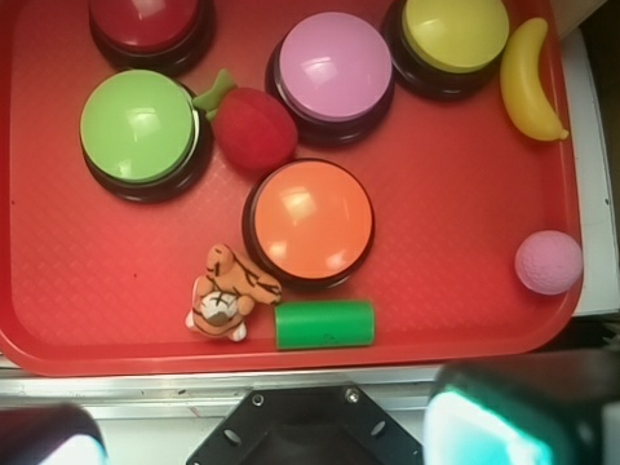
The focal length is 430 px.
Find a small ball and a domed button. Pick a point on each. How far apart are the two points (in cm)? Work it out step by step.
Small ball: pixel (549, 261), depth ≈ 26.6 cm
Domed button: pixel (331, 67), depth ≈ 26.9 cm
Gap across the image ≈ 18.8 cm
Depth gap = 26.9 - 26.6 = 0.3 cm
Distance = sqrt(gap across the image^2 + depth gap^2) = sqrt(18.8^2 + 0.3^2) = 18.8 cm
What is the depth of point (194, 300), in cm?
28.3
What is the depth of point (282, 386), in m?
0.287
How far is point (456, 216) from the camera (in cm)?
29.8
